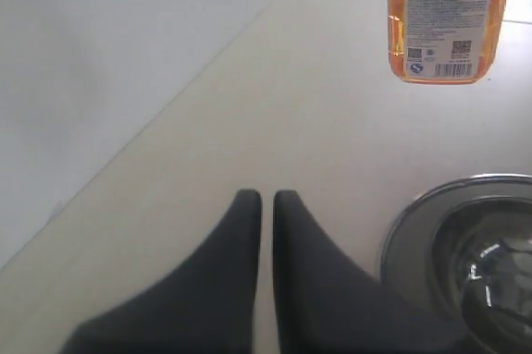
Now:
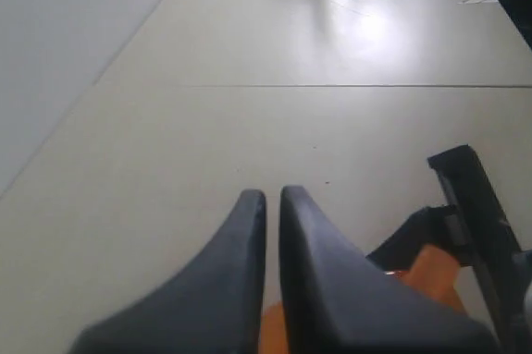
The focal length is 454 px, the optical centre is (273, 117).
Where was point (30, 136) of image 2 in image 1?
[241, 24]
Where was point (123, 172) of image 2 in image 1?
[310, 56]
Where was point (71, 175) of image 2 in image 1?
[270, 54]
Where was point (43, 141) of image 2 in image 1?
[246, 33]
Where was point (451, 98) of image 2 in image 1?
out of view
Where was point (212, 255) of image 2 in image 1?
on the gripper
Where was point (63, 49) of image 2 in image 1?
out of view
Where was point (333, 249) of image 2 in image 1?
on the gripper
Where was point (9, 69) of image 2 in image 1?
out of view
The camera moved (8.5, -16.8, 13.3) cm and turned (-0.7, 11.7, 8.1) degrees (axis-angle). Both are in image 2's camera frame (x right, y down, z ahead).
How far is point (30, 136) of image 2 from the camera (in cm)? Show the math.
In image 1: (241, 24)
Lens distortion: small
With the camera's turn undone = (241, 24) rotated by (0.7, -11.7, -8.1) degrees = (131, 27)
Disparity in y = 27 - 136 = -109 px
Pixels from centre = 27 - 117 = -90 px
Depth = (focal length × move down - pixels from centre × move ahead) / disparity = (454 × (-16.8) - (-90) × 13.3) / (-109) = (-7627.2 - (-1197)) / (-109) = -6430.2 / (-109) = 59.0 cm
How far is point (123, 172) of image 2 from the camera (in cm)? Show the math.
In image 1: (310, 56)
Lens distortion: small
With the camera's turn undone = (310, 56) rotated by (0.7, -11.7, -8.1) degrees = (208, 52)
Disparity in y = 52 - 172 = -120 px
Pixels from centre = 52 - 117 = -65 px
Depth = (focal length × move down - pixels from centre × move ahead) / disparity = (454 × (-16.8) - (-65) × 13.3) / (-120) = (-7627.2 - (-864.5)) / (-120) = -6762.7 / (-120) = 56.4 cm
